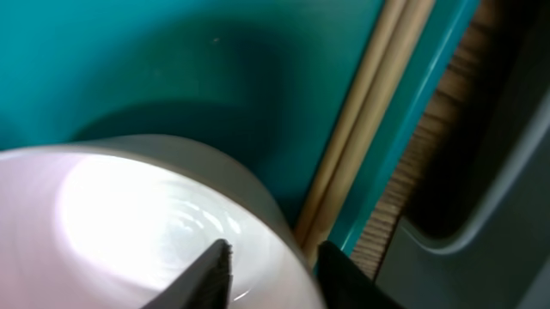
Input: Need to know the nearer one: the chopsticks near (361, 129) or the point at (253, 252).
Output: the chopsticks near (361, 129)
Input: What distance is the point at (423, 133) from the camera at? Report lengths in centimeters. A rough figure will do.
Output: 11cm
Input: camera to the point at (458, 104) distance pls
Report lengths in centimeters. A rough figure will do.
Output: 10cm
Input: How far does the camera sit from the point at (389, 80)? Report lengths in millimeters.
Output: 91mm
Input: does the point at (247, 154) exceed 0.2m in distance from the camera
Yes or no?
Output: no
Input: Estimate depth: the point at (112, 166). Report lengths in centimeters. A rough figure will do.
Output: 11cm
